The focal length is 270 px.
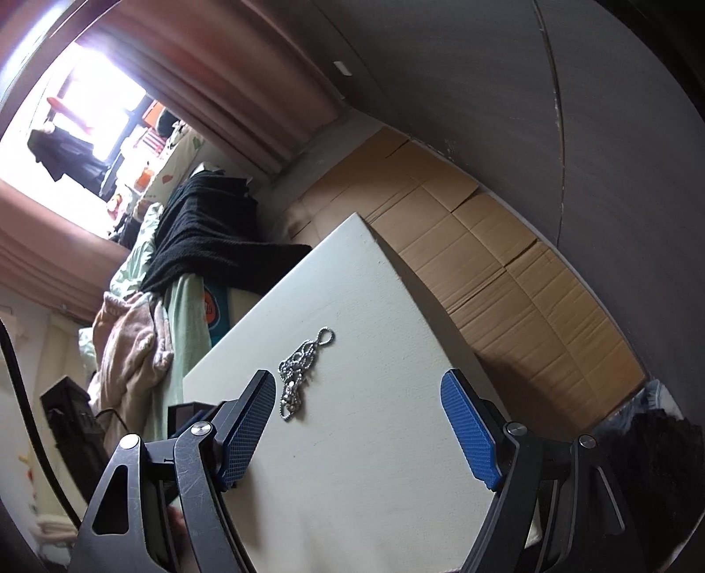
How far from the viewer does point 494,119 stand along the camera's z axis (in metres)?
0.40

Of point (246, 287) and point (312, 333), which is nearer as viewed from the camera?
point (312, 333)

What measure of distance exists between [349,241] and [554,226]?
0.51 m

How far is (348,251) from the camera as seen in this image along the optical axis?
0.939 feet

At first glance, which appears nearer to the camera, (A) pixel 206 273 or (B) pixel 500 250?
(B) pixel 500 250

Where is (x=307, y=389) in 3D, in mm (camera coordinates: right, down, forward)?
(-48, 86, 258)

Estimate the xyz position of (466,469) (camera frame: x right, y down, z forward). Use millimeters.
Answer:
(77, 116, 152)

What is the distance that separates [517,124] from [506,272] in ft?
1.19

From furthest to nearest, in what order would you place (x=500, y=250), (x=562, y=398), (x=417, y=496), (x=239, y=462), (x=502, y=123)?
(x=500, y=250)
(x=562, y=398)
(x=502, y=123)
(x=417, y=496)
(x=239, y=462)

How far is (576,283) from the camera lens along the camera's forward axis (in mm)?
483

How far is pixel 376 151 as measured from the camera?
1.05m

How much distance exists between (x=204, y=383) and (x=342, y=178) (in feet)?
3.34

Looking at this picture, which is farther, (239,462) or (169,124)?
(169,124)

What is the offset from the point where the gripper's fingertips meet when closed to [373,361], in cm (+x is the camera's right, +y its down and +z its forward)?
(1.4, 1.3, 9.8)

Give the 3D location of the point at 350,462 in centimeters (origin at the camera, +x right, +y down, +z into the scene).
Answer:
(-0.5, 13.6, 20.5)

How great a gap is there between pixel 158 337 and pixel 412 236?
762mm

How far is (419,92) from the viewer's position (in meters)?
0.57

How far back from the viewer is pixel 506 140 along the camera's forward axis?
425 mm

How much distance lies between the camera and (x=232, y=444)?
0.07m

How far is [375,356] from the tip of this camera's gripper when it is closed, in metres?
0.10

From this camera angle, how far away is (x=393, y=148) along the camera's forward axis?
999mm

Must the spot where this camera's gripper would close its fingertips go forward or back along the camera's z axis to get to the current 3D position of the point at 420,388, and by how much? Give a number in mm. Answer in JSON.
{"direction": "forward", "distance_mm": 65}

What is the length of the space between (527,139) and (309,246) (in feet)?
2.75

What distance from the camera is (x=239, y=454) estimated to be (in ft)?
0.24

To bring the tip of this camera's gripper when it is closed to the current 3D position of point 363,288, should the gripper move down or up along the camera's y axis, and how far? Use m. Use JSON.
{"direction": "up", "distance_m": 0.051}

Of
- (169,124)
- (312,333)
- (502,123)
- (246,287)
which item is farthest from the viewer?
(169,124)

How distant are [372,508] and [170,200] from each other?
1732 mm
